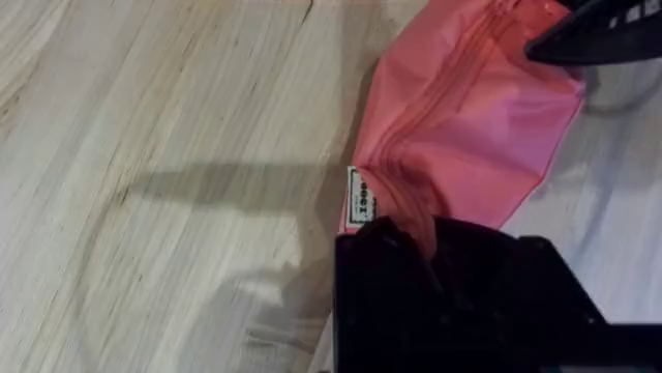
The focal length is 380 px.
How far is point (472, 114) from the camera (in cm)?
19.6
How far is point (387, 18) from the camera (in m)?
0.262
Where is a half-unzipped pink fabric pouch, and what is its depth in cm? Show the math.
Location: (472, 108)
Opposite edges: (393, 44), (544, 173)
Size in pixels = sqrt((544 - 393)^2 + (173 - 44)^2) = 199 px
Physical size ≈ 10.8 cm
Depth = focal length * physical size / size in pixels = 380 * 10.8 / 199 = 20.6 cm
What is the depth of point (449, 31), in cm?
20.0
